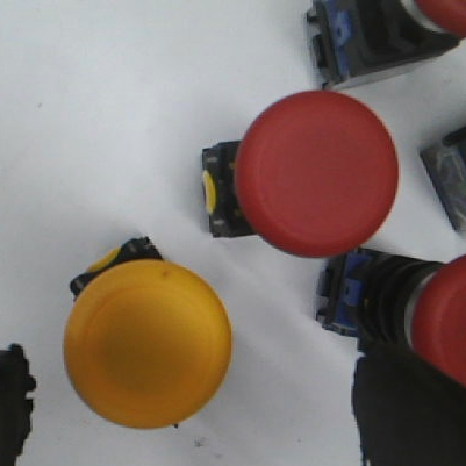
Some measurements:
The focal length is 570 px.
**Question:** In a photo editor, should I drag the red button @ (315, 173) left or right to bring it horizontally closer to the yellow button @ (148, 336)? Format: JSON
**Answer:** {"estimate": "left"}

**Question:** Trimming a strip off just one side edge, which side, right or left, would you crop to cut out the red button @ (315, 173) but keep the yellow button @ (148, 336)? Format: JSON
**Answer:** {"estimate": "right"}

